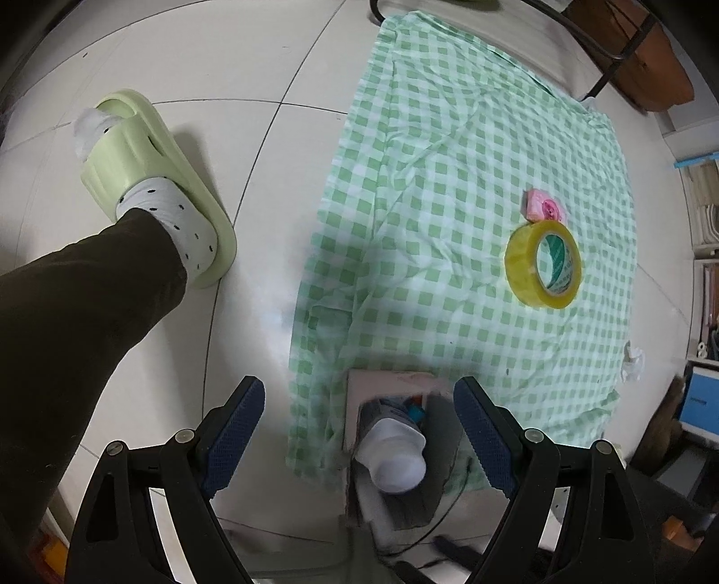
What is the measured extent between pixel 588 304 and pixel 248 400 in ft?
1.452

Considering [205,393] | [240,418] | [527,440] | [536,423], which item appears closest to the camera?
[527,440]

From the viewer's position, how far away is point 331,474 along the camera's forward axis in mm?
276

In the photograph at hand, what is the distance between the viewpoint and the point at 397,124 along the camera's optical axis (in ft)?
0.884

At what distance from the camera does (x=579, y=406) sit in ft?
1.051

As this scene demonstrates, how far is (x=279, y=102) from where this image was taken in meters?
0.258

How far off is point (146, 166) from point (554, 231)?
40.1cm

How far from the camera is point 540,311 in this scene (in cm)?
30.0

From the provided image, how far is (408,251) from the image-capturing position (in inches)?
10.82

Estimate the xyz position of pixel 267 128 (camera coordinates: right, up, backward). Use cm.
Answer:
(-10.5, 19.9, -25.8)

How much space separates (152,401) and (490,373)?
413mm

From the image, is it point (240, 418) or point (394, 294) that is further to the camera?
point (394, 294)

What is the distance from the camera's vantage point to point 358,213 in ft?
0.892

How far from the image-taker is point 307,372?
0.893ft

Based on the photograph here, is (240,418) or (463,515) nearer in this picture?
(240,418)

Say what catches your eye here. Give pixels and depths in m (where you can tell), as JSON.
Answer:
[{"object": "white-capped bottle", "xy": [396, 457], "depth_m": 0.153}, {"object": "pink-sided cardboard box", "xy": [396, 382], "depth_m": 0.212}, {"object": "yellow tape roll", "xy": [542, 263], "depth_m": 0.299}, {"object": "green slipper", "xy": [126, 156]}, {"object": "green checked cloth", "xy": [450, 180], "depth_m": 0.279}]

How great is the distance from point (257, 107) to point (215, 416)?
332 mm

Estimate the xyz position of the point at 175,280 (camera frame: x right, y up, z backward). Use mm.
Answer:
(-122, 15, -156)
